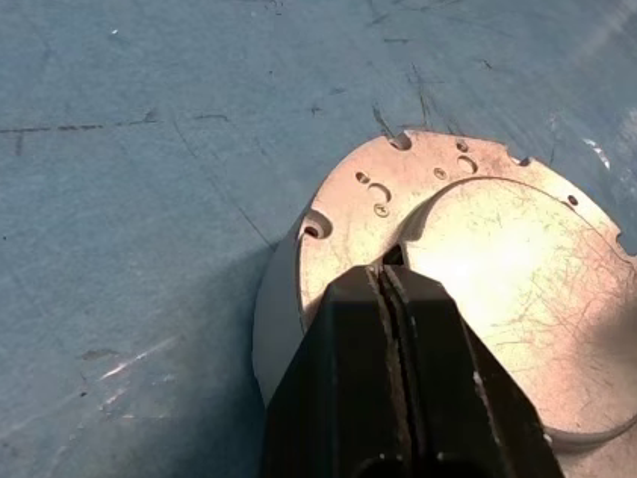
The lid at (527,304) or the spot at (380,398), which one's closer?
spot at (380,398)

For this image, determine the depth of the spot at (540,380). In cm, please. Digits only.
10.5

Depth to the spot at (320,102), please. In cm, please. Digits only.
19.2

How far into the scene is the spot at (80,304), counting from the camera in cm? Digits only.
12.0

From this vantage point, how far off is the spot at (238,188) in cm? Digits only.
15.7

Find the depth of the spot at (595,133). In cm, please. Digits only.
27.8

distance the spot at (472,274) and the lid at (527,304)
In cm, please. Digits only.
1.2

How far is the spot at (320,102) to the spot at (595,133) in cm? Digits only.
15.5

